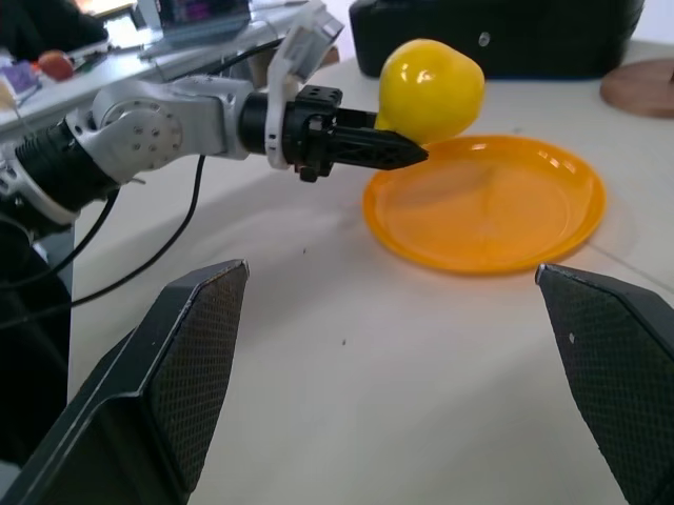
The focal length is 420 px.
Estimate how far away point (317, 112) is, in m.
0.311
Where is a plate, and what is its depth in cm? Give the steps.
Location: (496, 211)
Endpoints: (362, 205), (606, 205)
Apparent size = 606 − 362 = 244 px
True size ≈ 18.8 cm
Distance = focal length × true size ÷ apparent size = 420 × 18.8 ÷ 244 = 32.4 cm
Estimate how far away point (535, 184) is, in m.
0.360
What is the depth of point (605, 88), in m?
0.468
